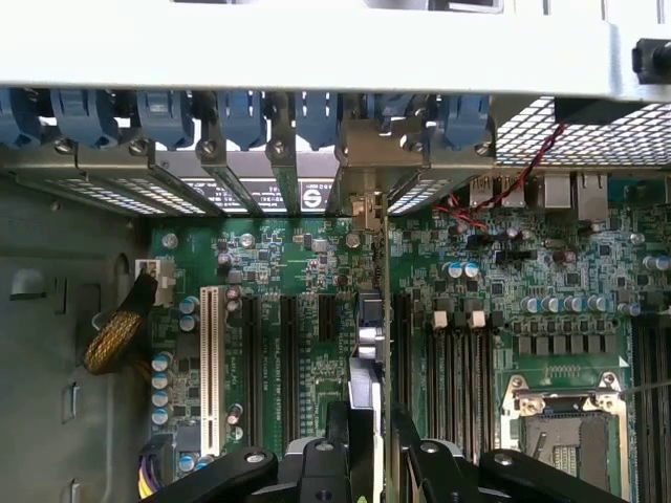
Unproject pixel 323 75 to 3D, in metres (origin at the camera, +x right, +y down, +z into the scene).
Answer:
(-0.002, -0.035, 0.080)

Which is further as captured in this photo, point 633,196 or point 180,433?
point 633,196

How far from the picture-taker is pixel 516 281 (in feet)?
0.78

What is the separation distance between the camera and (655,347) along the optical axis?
23.9 centimetres

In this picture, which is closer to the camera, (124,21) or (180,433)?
(124,21)

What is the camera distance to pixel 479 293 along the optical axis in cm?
23.6

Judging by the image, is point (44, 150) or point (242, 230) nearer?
point (44, 150)

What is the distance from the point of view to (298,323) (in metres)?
0.23

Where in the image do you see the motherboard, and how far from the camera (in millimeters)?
(493, 272), 237 millimeters

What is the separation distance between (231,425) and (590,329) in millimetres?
212

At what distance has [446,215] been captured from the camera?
0.24 meters

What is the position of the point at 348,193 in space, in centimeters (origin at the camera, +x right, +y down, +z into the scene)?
(0.5, -2.4, 16.1)

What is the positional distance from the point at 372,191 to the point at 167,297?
0.13 m

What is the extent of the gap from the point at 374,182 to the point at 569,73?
6.9 centimetres

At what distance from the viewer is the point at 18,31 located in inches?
2.96

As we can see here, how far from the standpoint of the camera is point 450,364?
0.23 meters

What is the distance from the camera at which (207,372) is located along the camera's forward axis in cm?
21.3

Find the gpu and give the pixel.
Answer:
(369, 351)

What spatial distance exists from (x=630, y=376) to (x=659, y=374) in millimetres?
16
